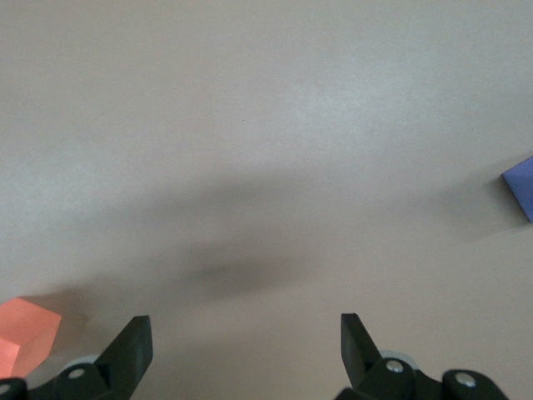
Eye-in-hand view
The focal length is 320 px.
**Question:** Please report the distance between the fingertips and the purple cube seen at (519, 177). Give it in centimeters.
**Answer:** 30.2 centimeters

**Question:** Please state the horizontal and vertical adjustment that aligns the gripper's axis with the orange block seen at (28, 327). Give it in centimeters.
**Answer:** left 24.8 centimeters, down 9.8 centimeters

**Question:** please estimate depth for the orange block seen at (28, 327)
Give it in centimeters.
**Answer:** 34.7 centimeters

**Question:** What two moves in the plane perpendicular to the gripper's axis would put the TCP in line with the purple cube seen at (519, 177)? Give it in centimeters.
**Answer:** right 25.3 centimeters, up 6.6 centimeters

